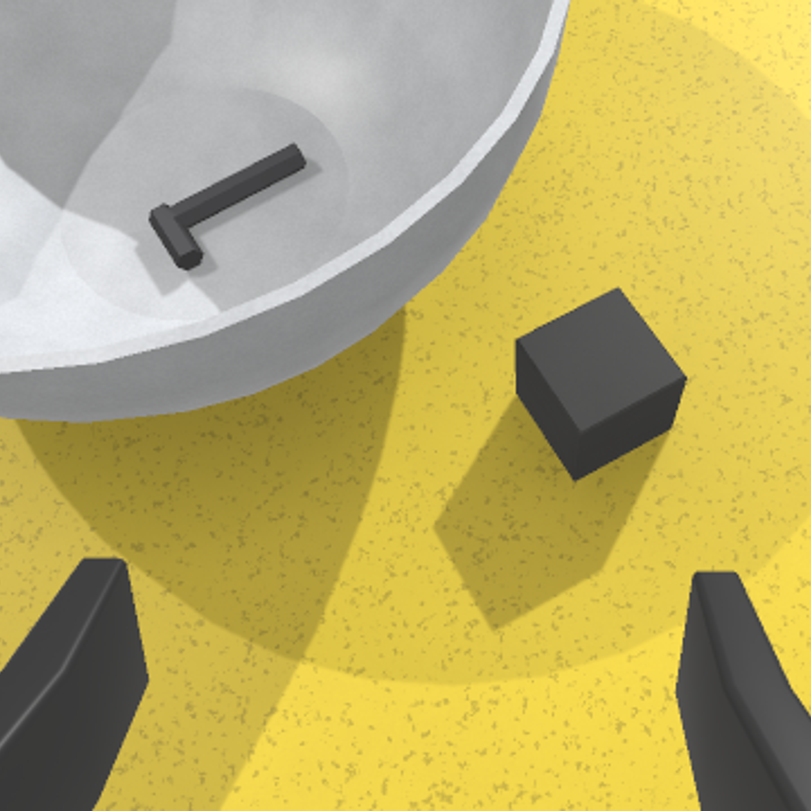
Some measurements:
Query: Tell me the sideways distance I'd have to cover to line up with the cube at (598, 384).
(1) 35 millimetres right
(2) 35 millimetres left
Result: 1
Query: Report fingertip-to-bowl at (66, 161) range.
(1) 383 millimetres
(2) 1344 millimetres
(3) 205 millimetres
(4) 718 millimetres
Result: 3
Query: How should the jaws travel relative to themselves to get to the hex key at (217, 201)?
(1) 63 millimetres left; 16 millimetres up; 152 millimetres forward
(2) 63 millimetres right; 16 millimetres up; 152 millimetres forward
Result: 1
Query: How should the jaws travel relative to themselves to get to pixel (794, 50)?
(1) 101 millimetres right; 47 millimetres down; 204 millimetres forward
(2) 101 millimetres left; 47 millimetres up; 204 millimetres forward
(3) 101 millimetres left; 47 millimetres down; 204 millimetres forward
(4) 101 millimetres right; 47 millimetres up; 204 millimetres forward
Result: 4
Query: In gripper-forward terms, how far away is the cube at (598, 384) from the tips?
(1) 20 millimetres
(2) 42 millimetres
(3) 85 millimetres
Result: 3
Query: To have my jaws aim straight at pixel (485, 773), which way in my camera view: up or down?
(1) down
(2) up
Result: 1
